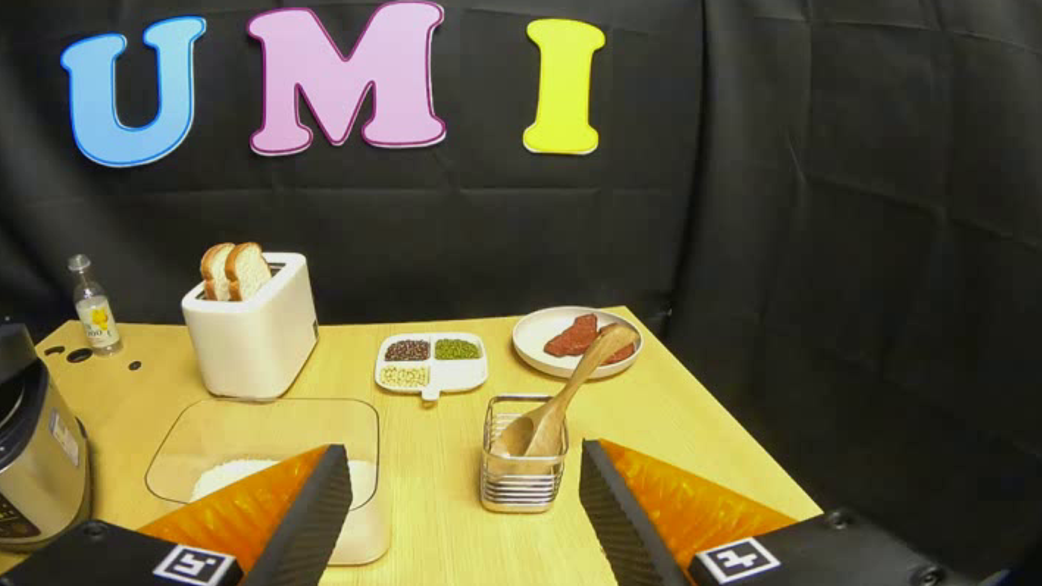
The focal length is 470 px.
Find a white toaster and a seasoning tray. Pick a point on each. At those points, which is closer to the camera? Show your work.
White toaster: at (254, 335), depth ≈ 53.2 cm
Seasoning tray: at (456, 375), depth ≈ 62.2 cm
Depths: 53.2 < 62.2
Closer to the camera: white toaster
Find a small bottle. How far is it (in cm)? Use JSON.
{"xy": [90, 298], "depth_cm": 59.9}
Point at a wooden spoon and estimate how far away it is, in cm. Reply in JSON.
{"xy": [535, 433], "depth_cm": 37.8}
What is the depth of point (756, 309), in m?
0.915
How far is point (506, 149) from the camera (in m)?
0.898
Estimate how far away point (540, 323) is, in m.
0.765
